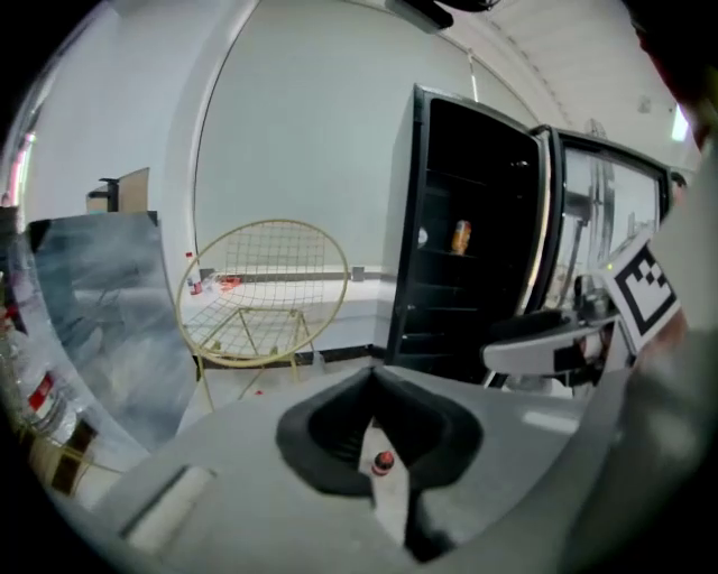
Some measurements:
point <338, 364> camera distance	90.0cm
point <312, 286> z distance from camera	88.8cm
point <429, 332> or point <451, 243> in front	point <451, 243>
measured depth of point <364, 243>	95.4cm
